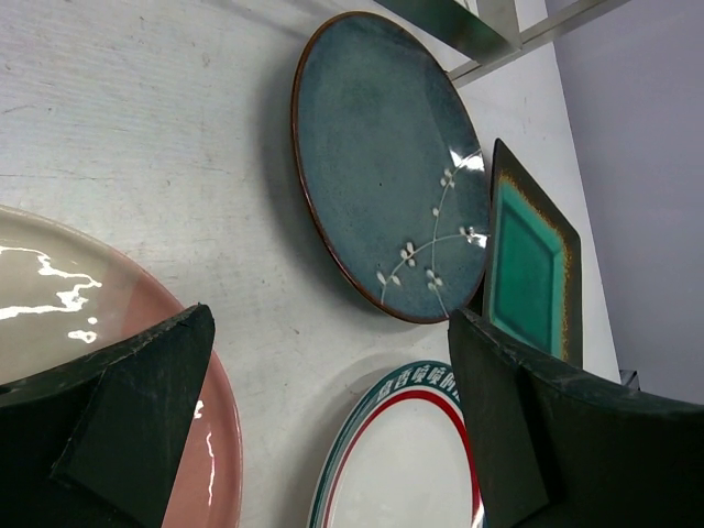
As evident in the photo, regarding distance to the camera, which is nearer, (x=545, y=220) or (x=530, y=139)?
(x=545, y=220)

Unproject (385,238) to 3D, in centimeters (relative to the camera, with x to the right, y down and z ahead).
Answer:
(2.8, -2.0, 29.1)

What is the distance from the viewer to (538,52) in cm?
60.3

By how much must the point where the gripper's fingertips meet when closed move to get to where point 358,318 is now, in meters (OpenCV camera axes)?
(0.014, 0.015, 0.126)

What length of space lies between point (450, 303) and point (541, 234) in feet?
0.753

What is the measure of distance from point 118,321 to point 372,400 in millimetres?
139

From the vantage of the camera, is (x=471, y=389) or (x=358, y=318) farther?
(x=358, y=318)

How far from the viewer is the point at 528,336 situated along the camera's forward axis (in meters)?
0.420

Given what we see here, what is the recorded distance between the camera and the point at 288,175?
9.92 inches

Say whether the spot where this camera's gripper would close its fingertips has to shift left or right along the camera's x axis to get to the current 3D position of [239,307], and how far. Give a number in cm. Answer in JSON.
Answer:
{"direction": "left", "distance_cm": 4.7}

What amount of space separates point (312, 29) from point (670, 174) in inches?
23.42

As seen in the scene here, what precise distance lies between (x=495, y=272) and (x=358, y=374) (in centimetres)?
18.3

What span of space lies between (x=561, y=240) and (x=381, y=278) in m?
0.330

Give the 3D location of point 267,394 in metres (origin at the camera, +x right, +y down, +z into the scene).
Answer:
(-0.039, 0.065, 0.222)

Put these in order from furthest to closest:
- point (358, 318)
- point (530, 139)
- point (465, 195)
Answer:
point (530, 139) > point (465, 195) > point (358, 318)

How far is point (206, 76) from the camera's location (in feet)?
0.732

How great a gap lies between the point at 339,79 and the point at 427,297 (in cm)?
15.3

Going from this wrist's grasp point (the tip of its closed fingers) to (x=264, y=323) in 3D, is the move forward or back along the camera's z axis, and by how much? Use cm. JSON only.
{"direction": "forward", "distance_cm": 7.7}

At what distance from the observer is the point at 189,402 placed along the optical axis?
0.421 feet

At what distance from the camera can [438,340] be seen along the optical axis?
13.07 inches

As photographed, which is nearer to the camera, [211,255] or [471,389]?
[471,389]

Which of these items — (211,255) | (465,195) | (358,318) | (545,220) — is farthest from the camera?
(545,220)

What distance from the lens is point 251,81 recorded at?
243 mm

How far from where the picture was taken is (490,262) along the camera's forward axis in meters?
0.370

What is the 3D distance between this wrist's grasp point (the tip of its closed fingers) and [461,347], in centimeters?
4.6

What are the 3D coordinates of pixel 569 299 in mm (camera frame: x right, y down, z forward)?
(256, 36, 487)

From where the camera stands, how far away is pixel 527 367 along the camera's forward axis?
0.089 m
